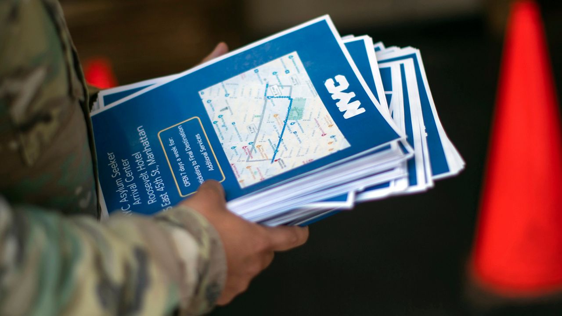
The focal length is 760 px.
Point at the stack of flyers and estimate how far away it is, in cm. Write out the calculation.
Position in the image: (276, 131)
Endpoints: (96, 147), (436, 114)
Apparent span = √((436 − 96)² + (147 − 114)²) = 342 px
Actual span ≈ 28.0 cm
Distance = focal length × actual span ÷ apparent span = 760 × 28.0 ÷ 342 = 62.2 cm
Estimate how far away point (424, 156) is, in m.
0.584
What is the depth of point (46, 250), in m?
0.466
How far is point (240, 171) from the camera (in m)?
0.597
